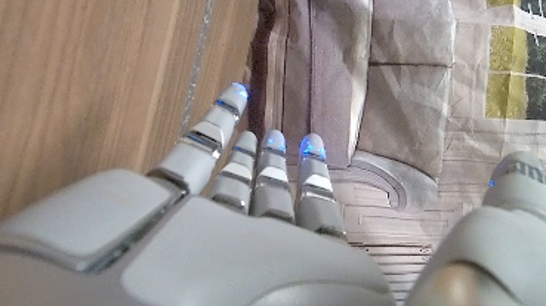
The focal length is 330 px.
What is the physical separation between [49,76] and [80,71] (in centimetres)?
2.1

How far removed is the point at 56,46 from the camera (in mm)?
166

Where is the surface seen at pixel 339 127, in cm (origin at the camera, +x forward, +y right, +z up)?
(57.6, 12.0, 4.2)

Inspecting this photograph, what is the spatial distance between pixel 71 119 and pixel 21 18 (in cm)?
5.4

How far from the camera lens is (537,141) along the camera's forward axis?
52.4cm

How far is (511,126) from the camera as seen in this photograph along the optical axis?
20.91 inches

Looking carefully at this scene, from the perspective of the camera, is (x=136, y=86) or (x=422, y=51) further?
(x=422, y=51)

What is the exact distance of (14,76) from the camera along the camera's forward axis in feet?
0.481

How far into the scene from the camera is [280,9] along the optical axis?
624 mm

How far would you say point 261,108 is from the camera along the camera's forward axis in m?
0.594

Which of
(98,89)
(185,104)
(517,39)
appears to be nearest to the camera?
(98,89)

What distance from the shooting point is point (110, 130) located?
0.224m

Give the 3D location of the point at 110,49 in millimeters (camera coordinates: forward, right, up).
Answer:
(206, -95, 57)

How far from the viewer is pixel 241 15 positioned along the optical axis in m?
0.512

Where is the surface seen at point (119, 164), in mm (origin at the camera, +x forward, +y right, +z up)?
(243, -104, -7)

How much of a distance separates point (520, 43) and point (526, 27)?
36 millimetres

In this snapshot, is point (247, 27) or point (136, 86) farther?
point (247, 27)

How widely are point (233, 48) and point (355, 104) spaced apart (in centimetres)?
24.3

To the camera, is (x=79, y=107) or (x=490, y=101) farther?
(x=490, y=101)

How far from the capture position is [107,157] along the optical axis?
226 millimetres

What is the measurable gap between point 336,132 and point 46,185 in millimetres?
456

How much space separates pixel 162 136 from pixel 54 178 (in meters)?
0.125

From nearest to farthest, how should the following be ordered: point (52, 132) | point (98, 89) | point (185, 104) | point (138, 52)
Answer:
point (52, 132) → point (98, 89) → point (138, 52) → point (185, 104)
